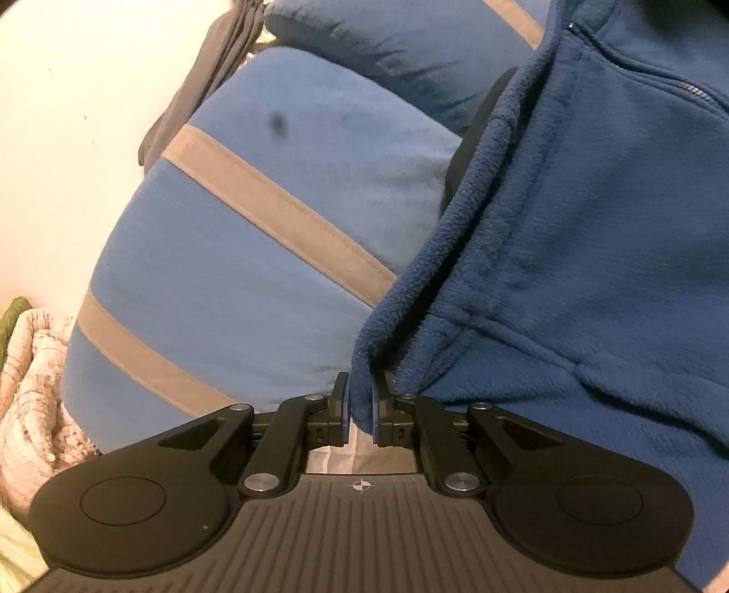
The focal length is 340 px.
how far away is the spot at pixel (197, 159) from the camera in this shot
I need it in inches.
10.5 in
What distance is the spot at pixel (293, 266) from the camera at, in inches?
11.5 in
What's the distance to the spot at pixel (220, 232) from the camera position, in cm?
27.5 cm
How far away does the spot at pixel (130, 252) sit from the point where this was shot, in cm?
26.4 cm
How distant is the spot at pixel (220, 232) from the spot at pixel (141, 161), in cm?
34.2 cm
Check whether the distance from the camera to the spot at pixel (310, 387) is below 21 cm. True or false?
false
